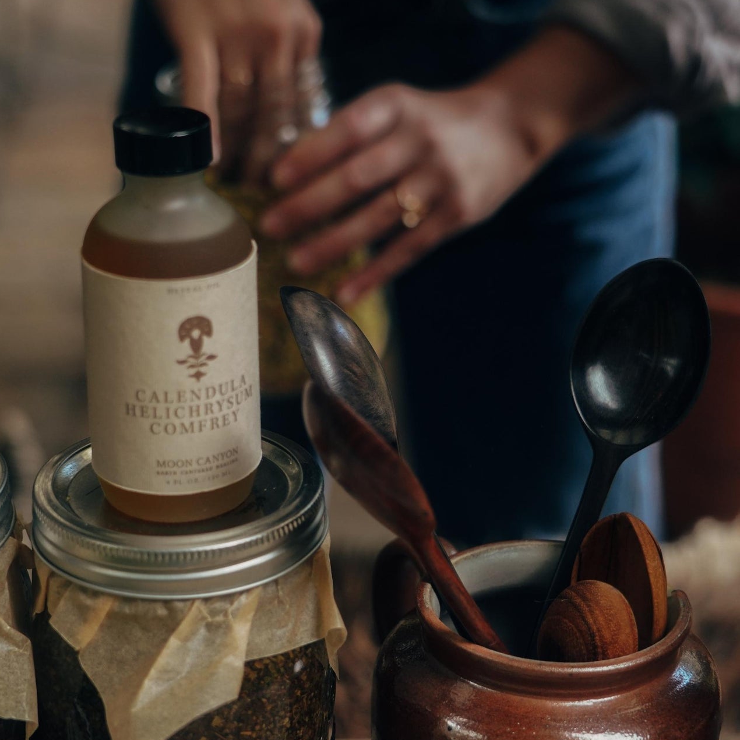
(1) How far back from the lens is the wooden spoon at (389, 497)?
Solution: I'd say 45.0 centimetres.
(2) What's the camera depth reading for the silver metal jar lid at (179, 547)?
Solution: About 47.9 centimetres.
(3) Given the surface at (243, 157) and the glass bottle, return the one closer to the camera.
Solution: The glass bottle is the nearer one.
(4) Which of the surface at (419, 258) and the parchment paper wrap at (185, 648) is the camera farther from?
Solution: The surface at (419, 258) is deeper.
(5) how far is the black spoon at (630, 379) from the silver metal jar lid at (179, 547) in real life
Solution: About 15.6 centimetres.
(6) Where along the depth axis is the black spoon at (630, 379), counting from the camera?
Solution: That's 52.7 centimetres.
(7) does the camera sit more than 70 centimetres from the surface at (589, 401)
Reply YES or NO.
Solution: NO
